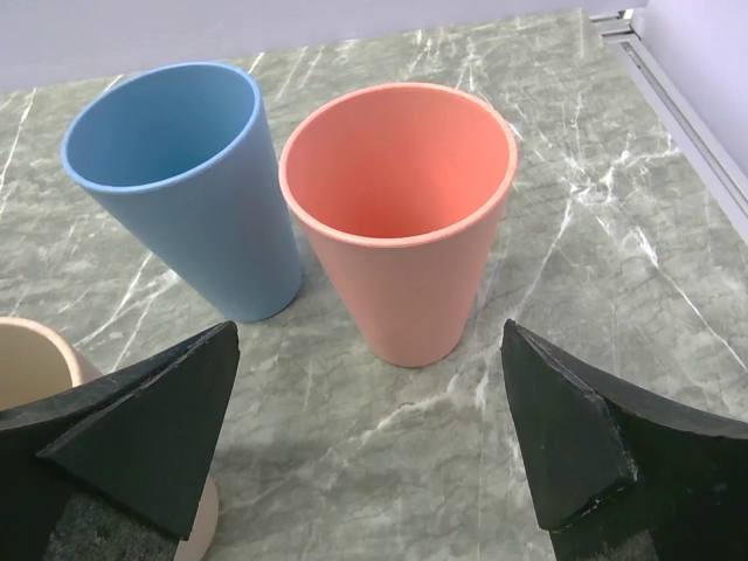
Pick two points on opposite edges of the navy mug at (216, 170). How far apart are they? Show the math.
True span ~ 8.0 cm
Endpoints: (149, 247), (265, 117)
Apparent span = sqrt((265 - 149)**2 + (247 - 117)**2) = 174 px
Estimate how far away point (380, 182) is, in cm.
22.1
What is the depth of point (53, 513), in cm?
6.9
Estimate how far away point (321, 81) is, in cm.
42.7
